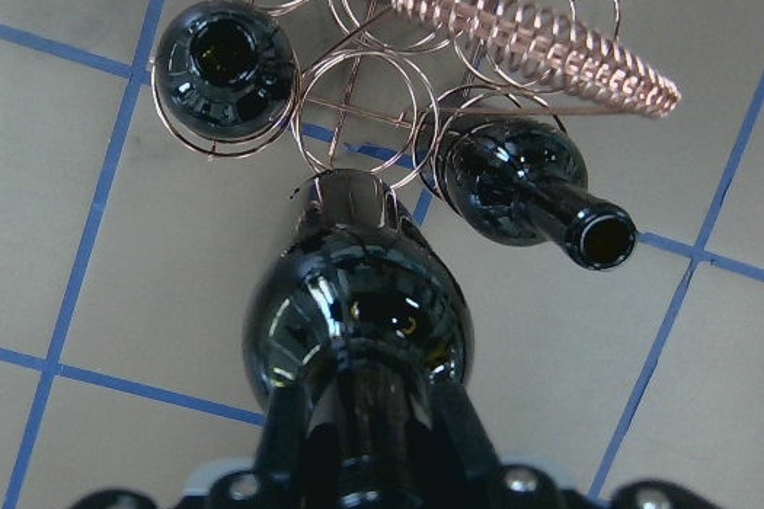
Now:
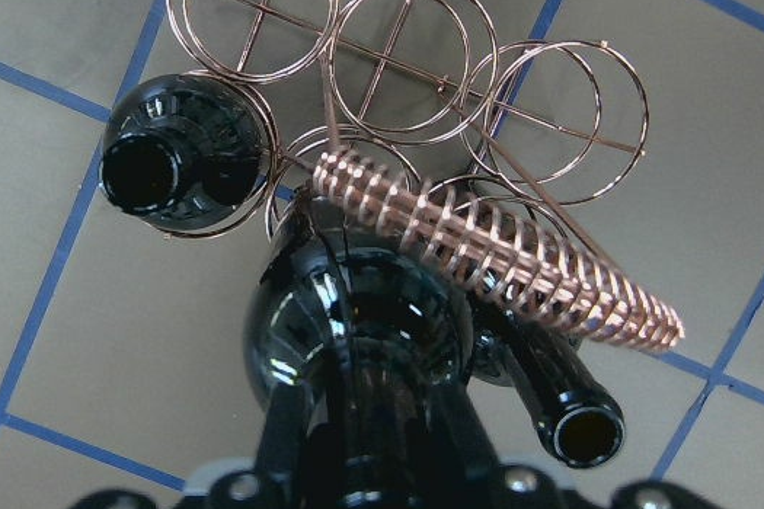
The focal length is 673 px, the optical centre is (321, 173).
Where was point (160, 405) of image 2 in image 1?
[204, 338]
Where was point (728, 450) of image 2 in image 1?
[717, 319]
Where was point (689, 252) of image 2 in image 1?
[664, 142]
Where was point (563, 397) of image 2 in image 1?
[581, 214]
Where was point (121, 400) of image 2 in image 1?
[167, 338]
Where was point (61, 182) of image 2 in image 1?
[91, 138]
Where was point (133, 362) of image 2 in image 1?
[174, 301]
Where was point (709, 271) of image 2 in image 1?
[683, 157]
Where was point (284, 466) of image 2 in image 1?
on the gripper
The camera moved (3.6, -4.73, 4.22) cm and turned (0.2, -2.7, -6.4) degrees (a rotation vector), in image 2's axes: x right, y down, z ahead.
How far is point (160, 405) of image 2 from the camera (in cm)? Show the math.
In image 1: (204, 338)
Lens distortion: small
With the camera's turn undone = (204, 338) rotated by (-0.2, 2.7, 6.4) degrees = (219, 327)
Parallax in y = 327 - 405 = -78 px
Pixels from centre = 327 - 173 = 154 px
Depth = (focal length * move down - pixels from centre * move ahead) / parallax = (673 * (-4.73) - 154 * 4.22) / (-78) = (-3183.29 - 649.88) / (-78) = -3833.17 / (-78) = 49.1 cm
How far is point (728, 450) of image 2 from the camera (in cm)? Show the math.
In image 1: (717, 319)
Lens distortion: small
With the camera's turn undone = (717, 319) rotated by (-0.2, 2.7, 6.4) degrees = (742, 372)
Parallax in y = 372 - 450 = -78 px
Pixels from centre = 372 - 173 = 199 px
Depth = (focal length * move down - pixels from centre * move ahead) / parallax = (673 * (-4.73) - 199 * 4.22) / (-78) = (-3183.29 - 839.78) / (-78) = -4023.07 / (-78) = 51.6 cm
